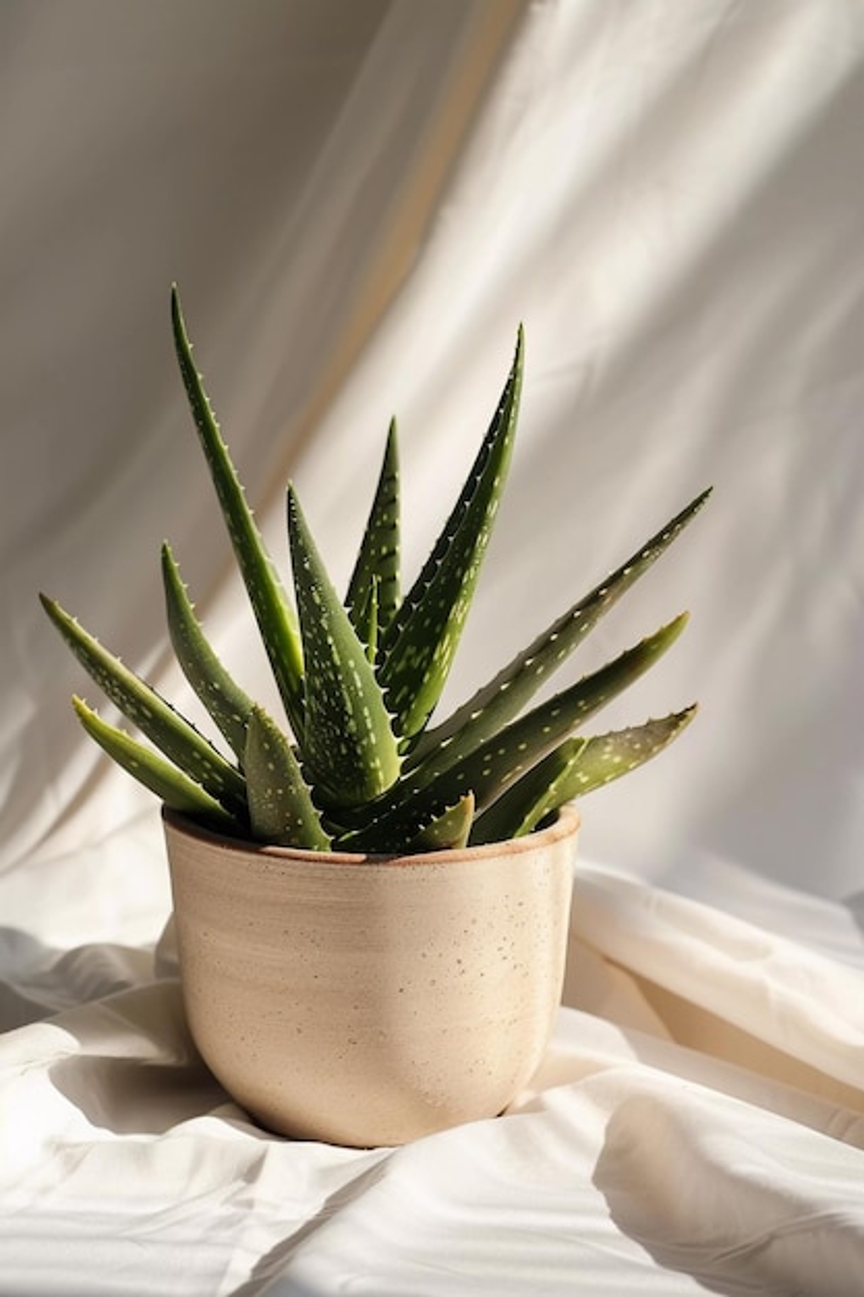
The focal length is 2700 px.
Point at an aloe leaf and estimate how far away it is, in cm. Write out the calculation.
Location: (247, 537)
Endpoints: (173, 293), (301, 732)
Span in pixels = √((301 − 173)² + (732 − 293)²) = 457 px
Physical span ≈ 16.0 cm
Depth = focal length × physical span ÷ span in pixels = 2700 × 16.0 ÷ 457 = 94.5 cm
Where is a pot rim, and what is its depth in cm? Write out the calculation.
Location: (440, 856)
Endpoints: (170, 827), (577, 831)
Span in pixels = √((577 − 170)² + (831 − 827)²) = 407 px
Physical span ≈ 13.9 cm
Depth = focal length × physical span ÷ span in pixels = 2700 × 13.9 ÷ 407 = 92.2 cm
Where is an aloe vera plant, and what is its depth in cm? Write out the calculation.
Location: (378, 680)
Endpoints: (85, 668), (688, 711)
Span in pixels = √((688 − 85)² + (711 − 668)²) = 605 px
Physical span ≈ 20.5 cm
Depth = focal length × physical span ÷ span in pixels = 2700 × 20.5 ÷ 605 = 91.5 cm
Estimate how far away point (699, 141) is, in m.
1.266
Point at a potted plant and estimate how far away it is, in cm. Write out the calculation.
Location: (371, 813)
Endpoints: (371, 1142), (390, 427)
Span in pixels = √((390 − 371)² + (1142 − 427)²) = 715 px
Physical span ≈ 24.1 cm
Depth = focal length × physical span ÷ span in pixels = 2700 × 24.1 ÷ 715 = 91.0 cm
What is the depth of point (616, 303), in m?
1.276
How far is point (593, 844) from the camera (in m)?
1.217
